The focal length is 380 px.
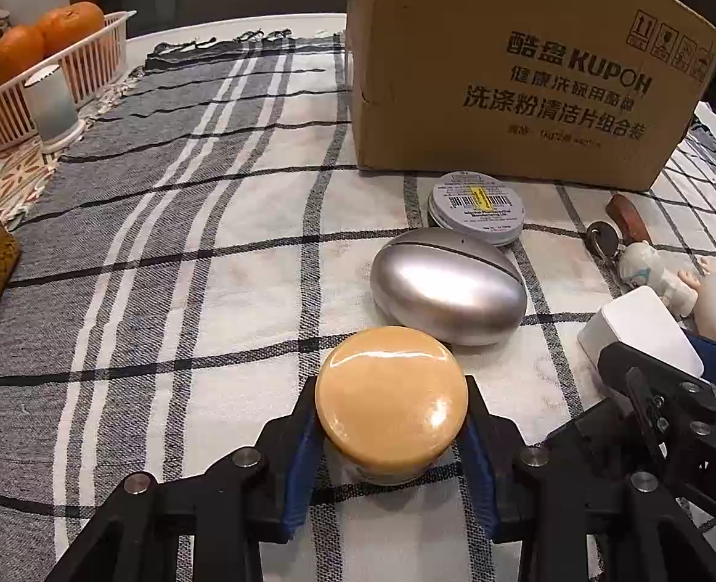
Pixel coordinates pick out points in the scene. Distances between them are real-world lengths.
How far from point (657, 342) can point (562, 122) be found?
132mm

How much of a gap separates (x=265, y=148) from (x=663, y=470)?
0.255 meters

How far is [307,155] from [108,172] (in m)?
0.143

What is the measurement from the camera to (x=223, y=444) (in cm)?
12.0

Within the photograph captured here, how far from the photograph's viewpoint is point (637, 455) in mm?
87

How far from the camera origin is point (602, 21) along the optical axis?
123mm

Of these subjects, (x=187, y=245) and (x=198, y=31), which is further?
(x=198, y=31)

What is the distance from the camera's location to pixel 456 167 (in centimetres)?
20.6

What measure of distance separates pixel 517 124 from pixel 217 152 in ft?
0.605

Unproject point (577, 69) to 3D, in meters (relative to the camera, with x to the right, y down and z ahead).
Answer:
(0.112, -0.117, 0.149)

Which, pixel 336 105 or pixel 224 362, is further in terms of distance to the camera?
pixel 336 105

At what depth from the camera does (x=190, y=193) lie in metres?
0.198

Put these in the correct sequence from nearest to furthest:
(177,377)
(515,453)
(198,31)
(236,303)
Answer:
(515,453) < (177,377) < (236,303) < (198,31)

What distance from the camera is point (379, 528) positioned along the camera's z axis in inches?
4.14

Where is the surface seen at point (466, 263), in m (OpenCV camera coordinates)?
(0.040, -0.010, 0.136)

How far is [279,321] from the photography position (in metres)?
0.152

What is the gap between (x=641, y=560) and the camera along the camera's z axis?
3.9 cm

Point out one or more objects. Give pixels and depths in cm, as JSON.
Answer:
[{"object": "silver egg-shaped case", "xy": [449, 295], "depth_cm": 13.1}, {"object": "orange lid", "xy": [392, 410], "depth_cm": 9.1}, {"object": "round tin", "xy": [477, 208], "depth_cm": 17.2}]
